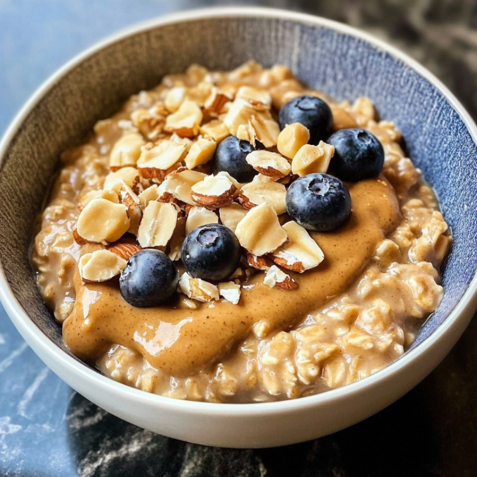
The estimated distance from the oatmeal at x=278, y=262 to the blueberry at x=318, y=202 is 2cm.
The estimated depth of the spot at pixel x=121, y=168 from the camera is 26cm.
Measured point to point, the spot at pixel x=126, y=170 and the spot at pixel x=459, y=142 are 10cm apart.
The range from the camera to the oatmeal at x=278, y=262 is 22cm.
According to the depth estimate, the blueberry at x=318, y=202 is 23cm from the camera.
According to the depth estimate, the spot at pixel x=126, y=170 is 25cm from the camera.
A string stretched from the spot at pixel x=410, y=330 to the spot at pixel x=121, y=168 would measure 10cm.
